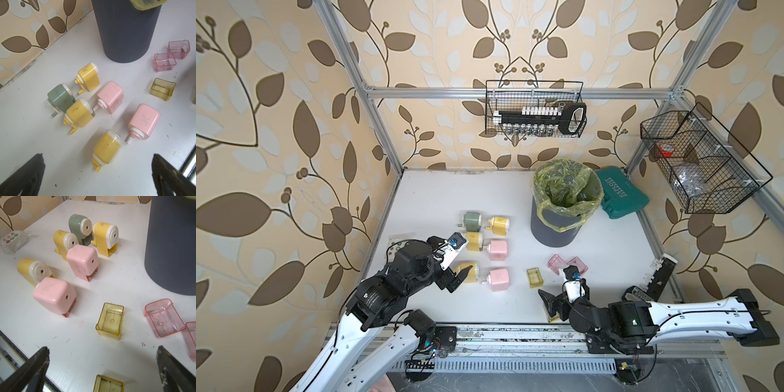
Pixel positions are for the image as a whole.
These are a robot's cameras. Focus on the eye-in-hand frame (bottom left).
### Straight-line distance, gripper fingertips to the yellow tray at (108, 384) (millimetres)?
135 millimetres.

